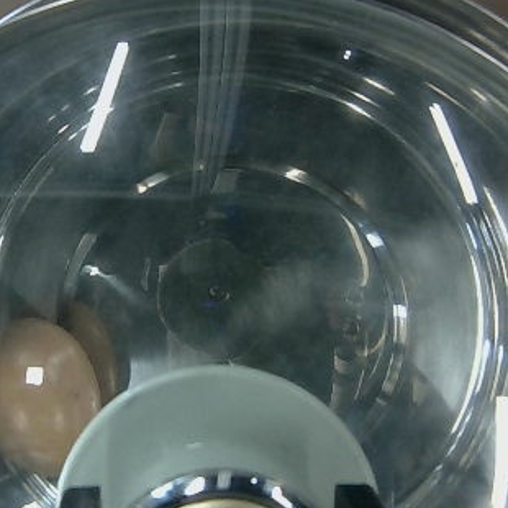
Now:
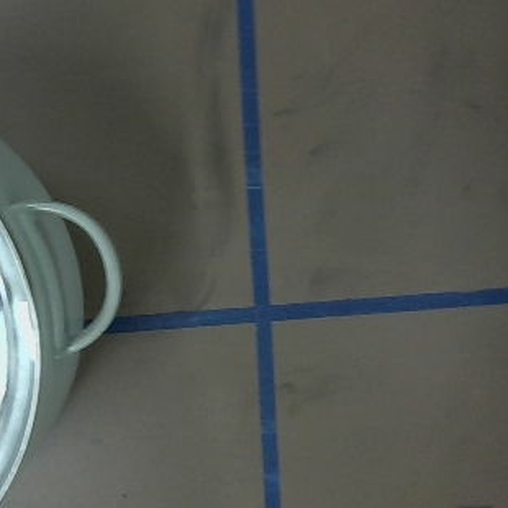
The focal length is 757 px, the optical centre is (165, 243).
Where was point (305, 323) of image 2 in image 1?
out of view
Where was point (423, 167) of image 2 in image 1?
out of view
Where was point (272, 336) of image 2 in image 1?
out of view
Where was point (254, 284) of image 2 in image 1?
out of view
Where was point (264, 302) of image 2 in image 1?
out of view
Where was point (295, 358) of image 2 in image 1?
out of view
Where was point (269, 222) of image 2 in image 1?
out of view
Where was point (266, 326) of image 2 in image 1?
out of view
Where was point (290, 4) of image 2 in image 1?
out of view
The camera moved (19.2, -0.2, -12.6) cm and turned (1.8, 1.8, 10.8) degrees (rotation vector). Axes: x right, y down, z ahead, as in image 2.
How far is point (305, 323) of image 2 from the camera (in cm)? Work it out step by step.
In image 1: out of view, so can't triangulate
Depth ≈ 45.9 cm
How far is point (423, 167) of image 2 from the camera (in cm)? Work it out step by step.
In image 1: out of view, so can't triangulate
Depth ≈ 44.7 cm
